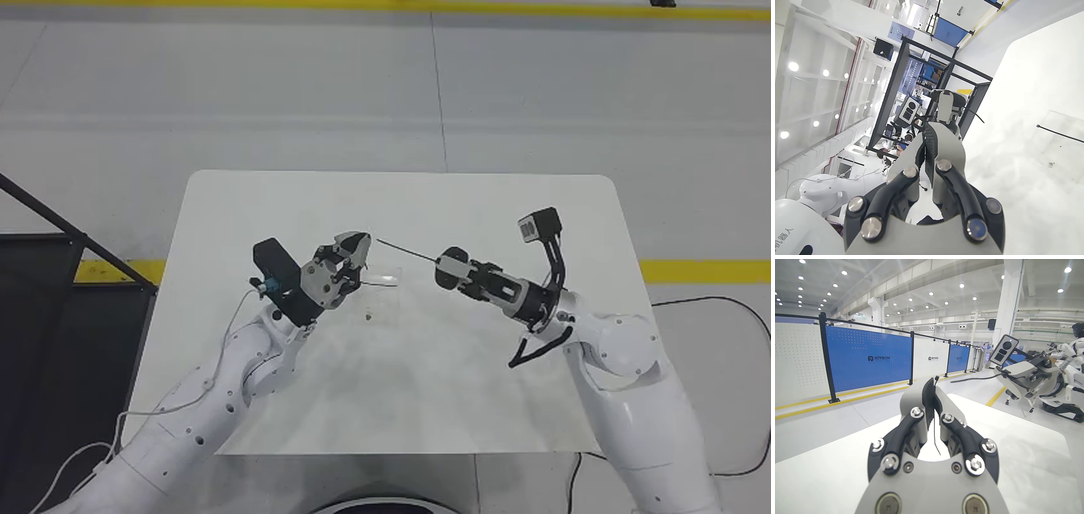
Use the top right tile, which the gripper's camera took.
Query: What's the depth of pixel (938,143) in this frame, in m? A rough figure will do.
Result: About 0.10 m.
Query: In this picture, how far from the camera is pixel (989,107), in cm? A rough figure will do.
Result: About 57 cm.
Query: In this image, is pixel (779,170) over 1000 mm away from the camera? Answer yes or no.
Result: Yes.
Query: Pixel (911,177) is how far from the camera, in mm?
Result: About 82 mm.
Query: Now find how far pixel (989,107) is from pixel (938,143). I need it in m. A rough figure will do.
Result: About 0.53 m.
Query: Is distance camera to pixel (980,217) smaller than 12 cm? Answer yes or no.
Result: Yes.
